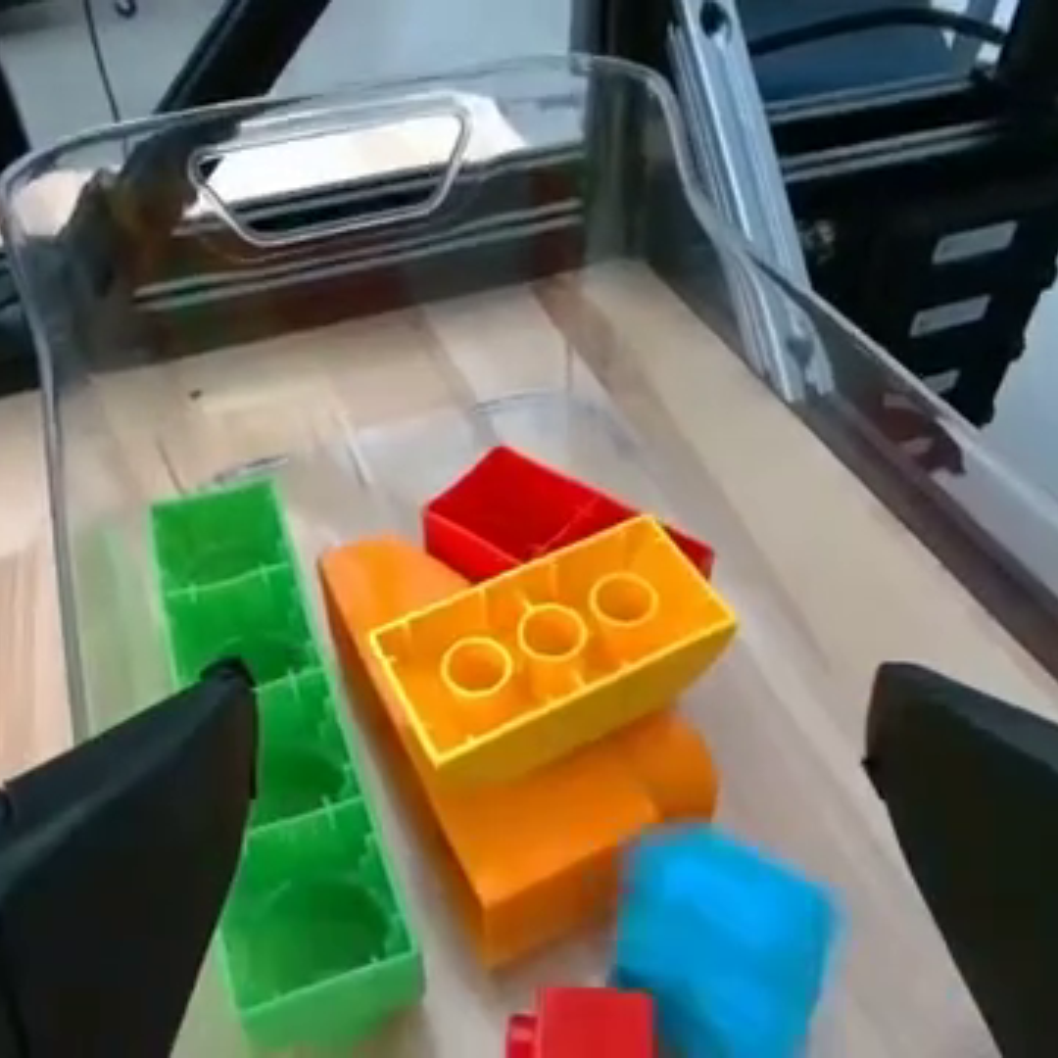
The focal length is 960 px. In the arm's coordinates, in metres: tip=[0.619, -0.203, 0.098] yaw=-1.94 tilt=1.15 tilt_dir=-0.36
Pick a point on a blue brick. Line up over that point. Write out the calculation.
Blue brick: pixel (718, 912)
Spot straight below the gripper: (555, 964)
Gap right in the image ≈ 0.027 m
Gap up in the image ≈ 0.003 m
Image right, in the arm's axes = (cos(yaw), sin(yaw)) = (cos(-1.94), sin(-1.94)) = (-0.361, -0.933)
Image up, in the arm's axes = (-sin(yaw), cos(yaw)) = (0.933, -0.361)
Move = gap right × image right + gap up × image up = 0.027 × (-0.361, -0.933) + 0.003 × (0.933, -0.361) = (-0.007, -0.026) m
Goal = tip + move = (0.619, -0.203) + (-0.007, -0.026) = (0.612, -0.229) m
Length of the move = √((-0.007)² + (-0.026)²) = 0.027 m
Lined up to begin with (within 0.02 m)? 0.027 ≥ 0.02, so no
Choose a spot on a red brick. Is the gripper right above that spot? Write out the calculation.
Red brick: pixel (521, 509)
Spot straight below the gripper: (555, 964)
Gap right in the image ≈ -0.003 m
Gap up in the image ≈ 0.105 m
Image right, in the arm's axes = (cos(yaw), sin(yaw)) = (cos(-1.94), sin(-1.94)) = (-0.361, -0.933)
Image up, in the arm's axes = (-sin(yaw), cos(yaw)) = (0.933, -0.361)
Move = gap right × image right + gap up × image up = -0.003 × (-0.361, -0.933) + 0.105 × (0.933, -0.361) = (0.099, -0.035) m
Goal = tip + move = (0.619, -0.203) + (0.099, -0.035) = (0.718, -0.238) m
Length of the move = √(0.099² + (-0.035)²) = 0.105 m
Lined up (within 0.02 m)? 0.105 ≥ 0.02, so no
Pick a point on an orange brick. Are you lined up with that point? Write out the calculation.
Orange brick: pixel (551, 648)
Spot straight below the gripper: (555, 964)
Gap right in the image ≈ 0.001 m
Gap up in the image ≈ 0.051 m
Image right, in the arm's axes = (cos(yaw), sin(yaw)) = (cos(-1.94), sin(-1.94)) = (-0.361, -0.933)
Image up, in the arm's axes = (-sin(yaw), cos(yaw)) = (0.933, -0.361)
Move = gap right × image right + gap up × image up = 0.001 × (-0.361, -0.933) + 0.051 × (0.933, -0.361) = (0.047, -0.019) m
Goal = tip + move = (0.619, -0.203) + (0.047, -0.019) = (0.666, -0.222) m
Length of the move = √(0.047² + (-0.019)²) = 0.051 m
Lined up (within 0.02 m)? 0.051 ≥ 0.02, so no
